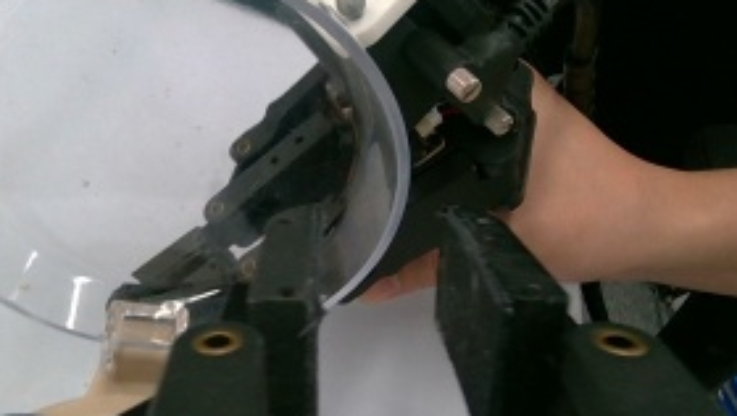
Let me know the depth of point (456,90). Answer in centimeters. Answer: 14.5 centimeters.
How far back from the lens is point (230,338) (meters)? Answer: 0.071 meters.
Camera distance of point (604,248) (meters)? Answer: 0.222 meters.
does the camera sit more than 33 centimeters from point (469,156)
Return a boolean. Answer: False
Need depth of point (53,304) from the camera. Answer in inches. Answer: 4.1 inches.
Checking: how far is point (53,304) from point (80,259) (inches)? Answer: 0.4 inches.
